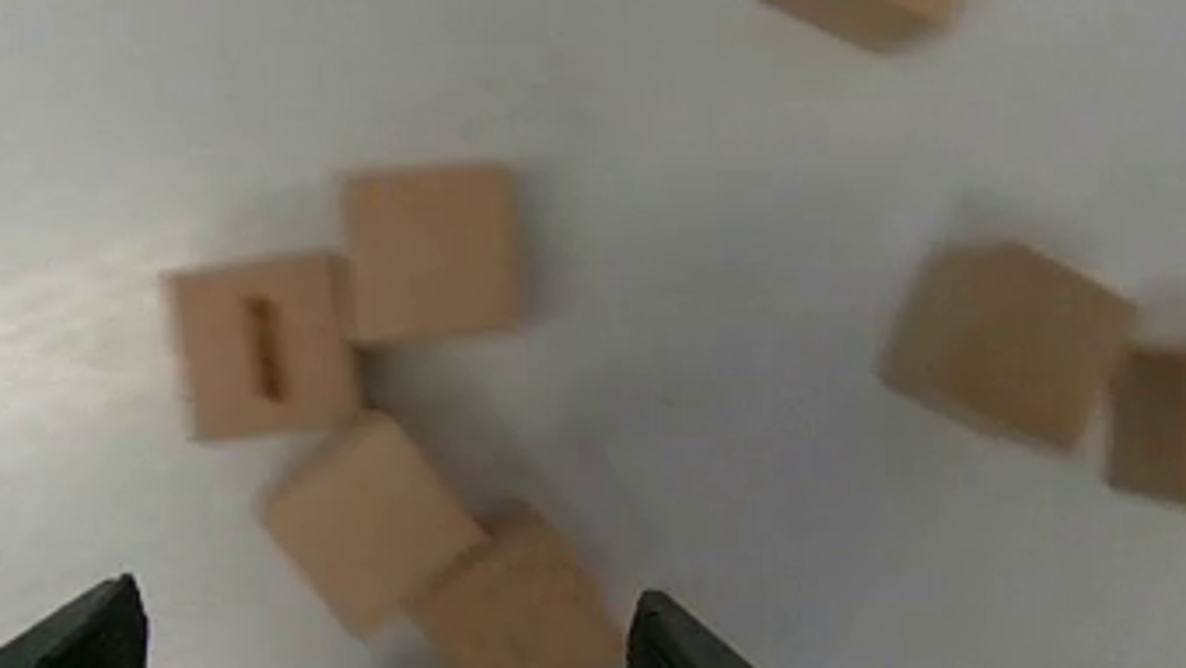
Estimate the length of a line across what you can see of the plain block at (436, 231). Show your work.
Physical size ≈ 3.0 cm
Edge pixels: (431, 165), (445, 336)
Apparent size = √((445 - 431)² + (336 - 165)²) = 172 px
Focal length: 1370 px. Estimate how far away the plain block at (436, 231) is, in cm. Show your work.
Distance = focal length · physical size / apparent size = 1370 · 3.0 / 172 = 23.9 cm
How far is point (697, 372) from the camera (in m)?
0.27
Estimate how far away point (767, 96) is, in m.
0.27
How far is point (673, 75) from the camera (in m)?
0.27
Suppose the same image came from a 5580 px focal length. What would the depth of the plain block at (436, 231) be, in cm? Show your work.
Distance = focal length · physical size / apparent size = 5580 · 3.0 / 172 = 97.3 cm
